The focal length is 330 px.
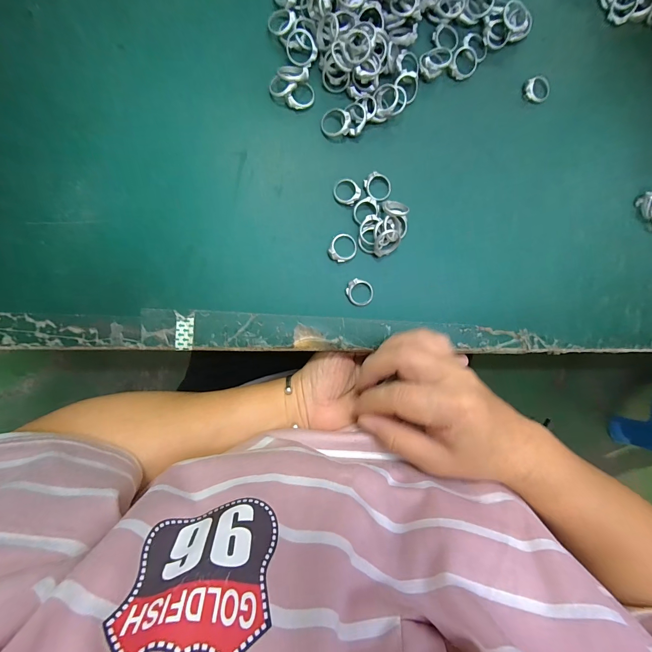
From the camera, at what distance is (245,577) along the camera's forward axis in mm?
126

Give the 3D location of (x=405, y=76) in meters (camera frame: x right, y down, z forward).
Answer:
(0.061, -0.191, 0.250)

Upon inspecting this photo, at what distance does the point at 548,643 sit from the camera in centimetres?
15.2

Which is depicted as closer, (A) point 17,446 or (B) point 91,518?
(B) point 91,518

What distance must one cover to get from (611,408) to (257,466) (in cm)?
131.5

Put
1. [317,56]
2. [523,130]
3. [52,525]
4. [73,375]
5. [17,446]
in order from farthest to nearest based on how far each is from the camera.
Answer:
[73,375] → [523,130] → [317,56] → [17,446] → [52,525]

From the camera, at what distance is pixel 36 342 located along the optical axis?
0.232 m

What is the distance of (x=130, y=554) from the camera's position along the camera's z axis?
5.10 inches

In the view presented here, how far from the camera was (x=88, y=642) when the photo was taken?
3.98 inches

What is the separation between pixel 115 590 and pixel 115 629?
12 mm

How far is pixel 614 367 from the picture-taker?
40.23 inches

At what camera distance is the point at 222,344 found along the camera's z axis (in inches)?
9.75

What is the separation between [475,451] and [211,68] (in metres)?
0.332

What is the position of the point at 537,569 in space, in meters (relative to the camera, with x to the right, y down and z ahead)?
(0.116, 0.133, 0.178)

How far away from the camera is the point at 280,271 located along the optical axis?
252mm

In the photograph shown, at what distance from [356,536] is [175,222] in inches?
9.50

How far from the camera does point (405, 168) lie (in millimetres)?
261

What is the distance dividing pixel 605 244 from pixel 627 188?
0.170ft

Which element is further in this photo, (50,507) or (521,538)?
(521,538)

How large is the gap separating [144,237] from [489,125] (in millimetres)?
290

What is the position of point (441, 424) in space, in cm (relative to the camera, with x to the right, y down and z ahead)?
(7.2, 6.2, 20.4)

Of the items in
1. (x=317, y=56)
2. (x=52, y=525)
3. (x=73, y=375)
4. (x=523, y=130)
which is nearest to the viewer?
(x=52, y=525)
